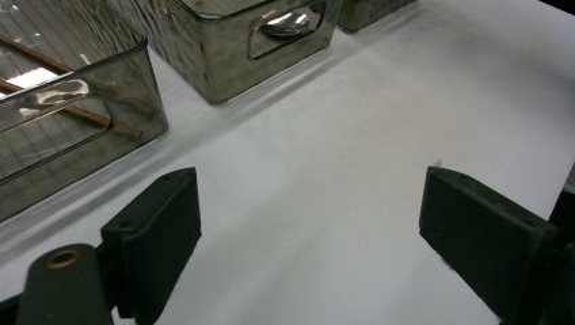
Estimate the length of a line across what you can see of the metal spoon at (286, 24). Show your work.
Actual size ≈ 4.4 cm
Opposite edges: (265, 32), (308, 18)
Apparent size = √((308 - 265)² + (32 - 18)²) = 45 px
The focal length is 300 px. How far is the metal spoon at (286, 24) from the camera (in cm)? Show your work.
Distance from the camera = focal length × actual size / apparent size = 300 × 4.4 / 45 = 29.3 cm
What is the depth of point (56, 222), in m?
0.176
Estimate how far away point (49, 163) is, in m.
0.166
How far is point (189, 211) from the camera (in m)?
0.088
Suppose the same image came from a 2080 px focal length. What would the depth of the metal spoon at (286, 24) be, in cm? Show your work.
Distance from the camera = focal length × actual size / apparent size = 2080 × 4.4 / 45 = 203.4 cm
